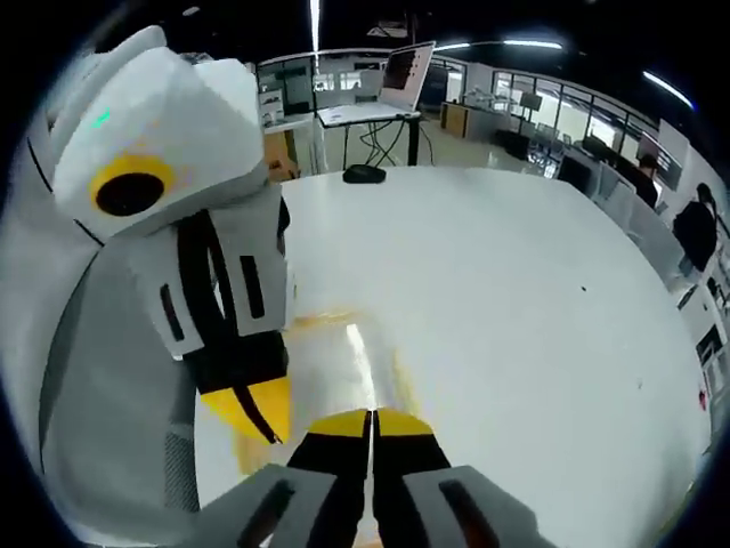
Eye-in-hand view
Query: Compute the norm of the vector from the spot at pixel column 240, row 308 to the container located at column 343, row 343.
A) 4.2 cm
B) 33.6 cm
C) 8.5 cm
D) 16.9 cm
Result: D
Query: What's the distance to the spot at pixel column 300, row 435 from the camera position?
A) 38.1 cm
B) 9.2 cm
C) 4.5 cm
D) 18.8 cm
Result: D
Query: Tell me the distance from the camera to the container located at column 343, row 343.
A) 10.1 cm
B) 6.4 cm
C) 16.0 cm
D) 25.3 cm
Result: D
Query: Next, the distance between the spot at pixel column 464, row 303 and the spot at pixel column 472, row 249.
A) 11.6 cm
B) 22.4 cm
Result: A
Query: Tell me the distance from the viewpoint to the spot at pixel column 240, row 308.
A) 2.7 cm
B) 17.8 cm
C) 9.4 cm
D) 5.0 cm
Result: C
